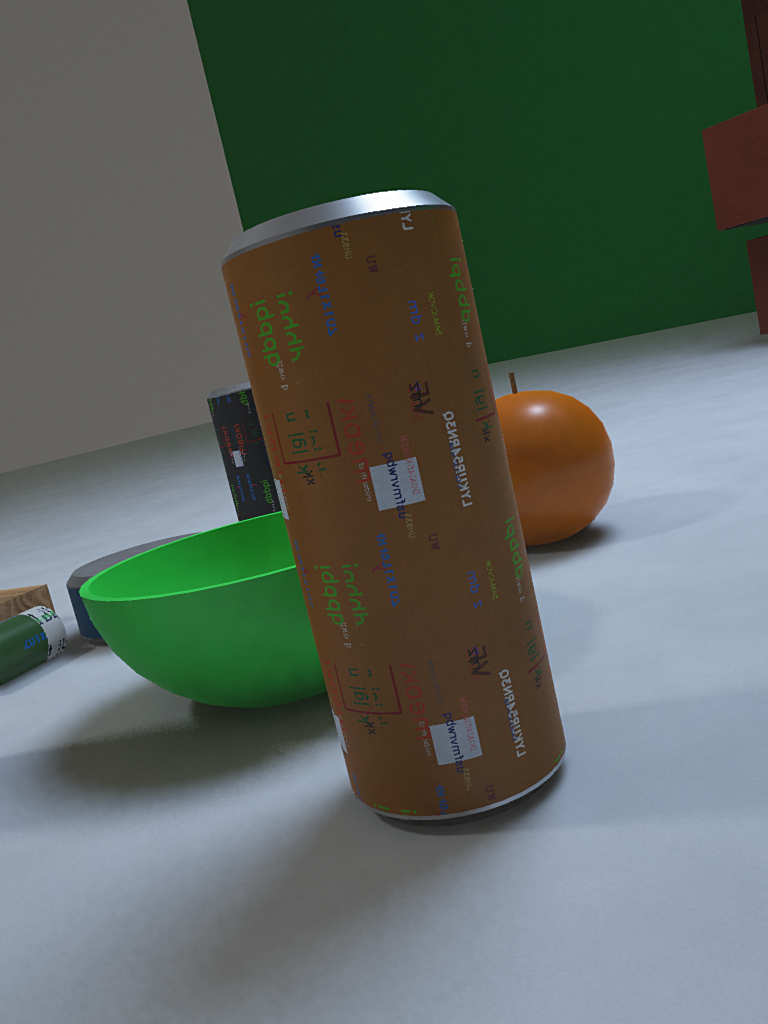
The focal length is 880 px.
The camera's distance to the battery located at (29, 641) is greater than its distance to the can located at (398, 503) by 8.9 inches.
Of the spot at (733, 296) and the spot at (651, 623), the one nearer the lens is the spot at (651, 623).
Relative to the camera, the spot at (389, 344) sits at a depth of 6.8 inches.
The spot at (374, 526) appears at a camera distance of 7.1 inches.
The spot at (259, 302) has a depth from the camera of 7.0 inches.
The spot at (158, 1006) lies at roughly 6.2 inches from the camera.
